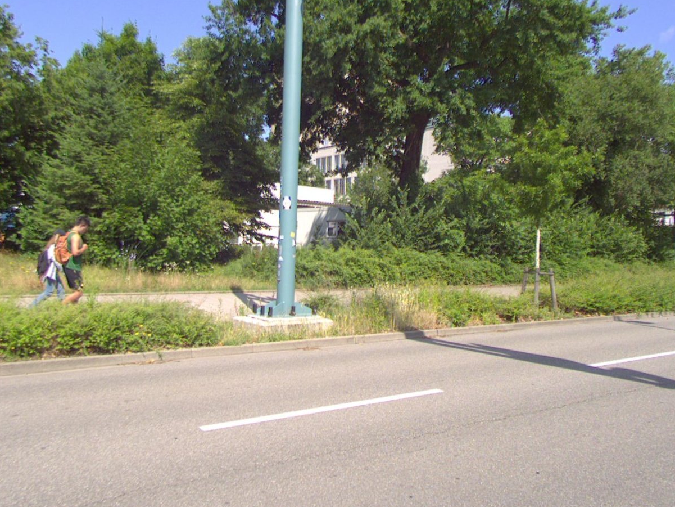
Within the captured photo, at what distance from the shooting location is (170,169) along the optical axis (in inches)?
655

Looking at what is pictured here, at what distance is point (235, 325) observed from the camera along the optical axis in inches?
363

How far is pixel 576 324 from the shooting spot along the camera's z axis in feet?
43.4

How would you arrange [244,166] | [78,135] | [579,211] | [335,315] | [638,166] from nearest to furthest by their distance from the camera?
[335,315] < [78,135] < [244,166] < [579,211] < [638,166]

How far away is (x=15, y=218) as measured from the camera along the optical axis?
68.3 feet

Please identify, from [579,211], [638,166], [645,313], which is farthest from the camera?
[638,166]

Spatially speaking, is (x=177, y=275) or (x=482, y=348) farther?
(x=177, y=275)

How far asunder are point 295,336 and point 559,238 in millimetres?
19258

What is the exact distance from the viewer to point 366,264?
716 inches

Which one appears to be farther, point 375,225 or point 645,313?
point 375,225

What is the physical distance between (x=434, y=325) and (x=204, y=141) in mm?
17355

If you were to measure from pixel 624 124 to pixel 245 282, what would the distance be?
71.1 feet

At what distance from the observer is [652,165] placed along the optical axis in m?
31.9

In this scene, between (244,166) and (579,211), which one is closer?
(244,166)

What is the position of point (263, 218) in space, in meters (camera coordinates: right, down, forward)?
(-8.17, -3.73, 61.02)

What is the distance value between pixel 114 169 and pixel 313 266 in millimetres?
6993

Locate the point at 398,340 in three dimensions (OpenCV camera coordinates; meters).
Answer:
(1.06, 1.48, 10.04)

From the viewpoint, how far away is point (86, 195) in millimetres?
17398

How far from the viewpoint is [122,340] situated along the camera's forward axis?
24.8 ft

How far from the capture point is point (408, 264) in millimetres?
19663

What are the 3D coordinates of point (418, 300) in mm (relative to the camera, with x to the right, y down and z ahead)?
(1689, 959, 12130)

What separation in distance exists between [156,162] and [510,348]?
43.4ft

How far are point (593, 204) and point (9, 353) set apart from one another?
30.6 m
